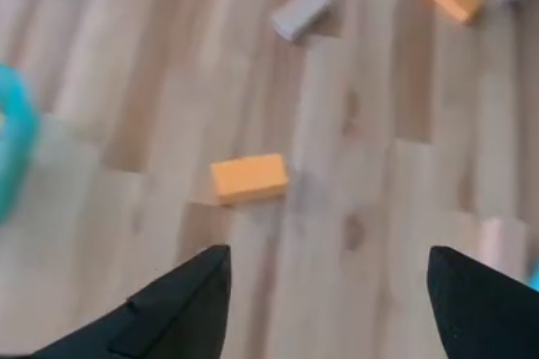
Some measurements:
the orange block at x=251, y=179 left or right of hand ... Left.
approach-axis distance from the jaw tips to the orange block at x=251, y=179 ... 27.0 centimeters.
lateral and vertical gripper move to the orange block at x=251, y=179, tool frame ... Left 4.9 centimeters, then down 6.8 centimeters.
